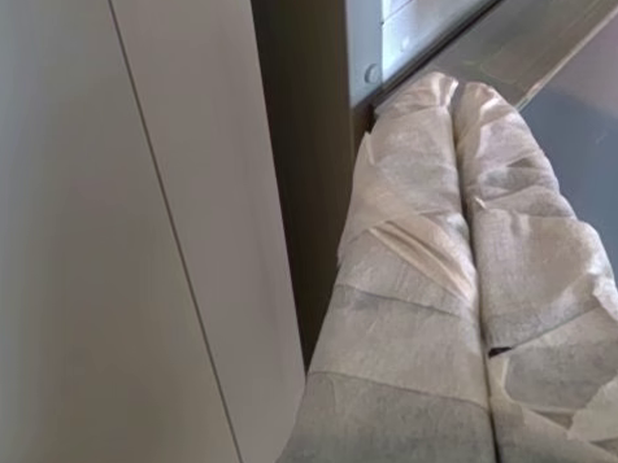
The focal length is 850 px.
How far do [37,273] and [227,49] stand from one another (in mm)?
111

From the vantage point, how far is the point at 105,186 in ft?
1.053

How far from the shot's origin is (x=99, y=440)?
41.4cm

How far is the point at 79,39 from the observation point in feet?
0.903

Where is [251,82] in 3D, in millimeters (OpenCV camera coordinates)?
(-24, -63, 353)

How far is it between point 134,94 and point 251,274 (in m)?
0.146

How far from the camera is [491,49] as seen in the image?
1.468 ft

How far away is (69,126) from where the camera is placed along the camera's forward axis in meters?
0.294

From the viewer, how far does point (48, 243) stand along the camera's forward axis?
0.319m

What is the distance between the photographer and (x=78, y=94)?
11.32 inches

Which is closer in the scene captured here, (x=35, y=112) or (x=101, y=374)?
(x=35, y=112)

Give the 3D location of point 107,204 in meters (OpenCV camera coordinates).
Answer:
(-0.076, -0.011, 0.328)

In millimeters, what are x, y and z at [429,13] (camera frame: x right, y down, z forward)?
(63, -114, 427)

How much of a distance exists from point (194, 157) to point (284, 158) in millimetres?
107

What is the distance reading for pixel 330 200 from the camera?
459mm

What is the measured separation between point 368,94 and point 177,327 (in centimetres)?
14.5

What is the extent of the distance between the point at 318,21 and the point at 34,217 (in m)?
0.149

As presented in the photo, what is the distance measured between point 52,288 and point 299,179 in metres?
0.162

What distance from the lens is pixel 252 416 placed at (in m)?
0.506
